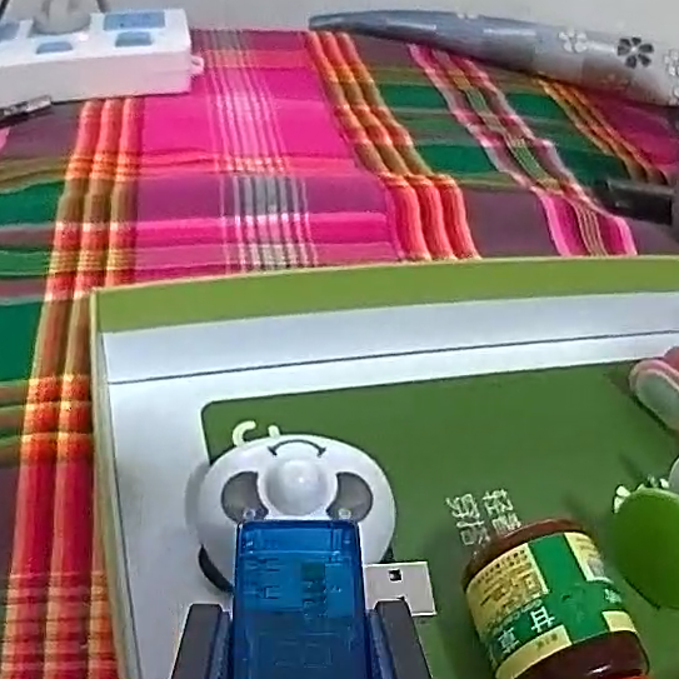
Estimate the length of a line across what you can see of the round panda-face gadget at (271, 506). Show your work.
Actual size: about 4.6 cm
Edges: (192, 521), (389, 486)
Size in the image = sqrt((389 - 192)^2 + (521 - 486)^2) = 200 px
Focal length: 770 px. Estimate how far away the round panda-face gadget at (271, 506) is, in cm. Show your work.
Depth = focal length * actual size / size in the image = 770 * 4.6 / 200 = 17.7 cm
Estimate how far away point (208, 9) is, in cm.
53.3
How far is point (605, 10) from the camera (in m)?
0.580
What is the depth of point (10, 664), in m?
0.159
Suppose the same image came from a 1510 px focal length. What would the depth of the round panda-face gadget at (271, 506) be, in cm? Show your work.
Depth = focal length * actual size / size in the image = 1510 * 4.6 / 200 = 34.7 cm
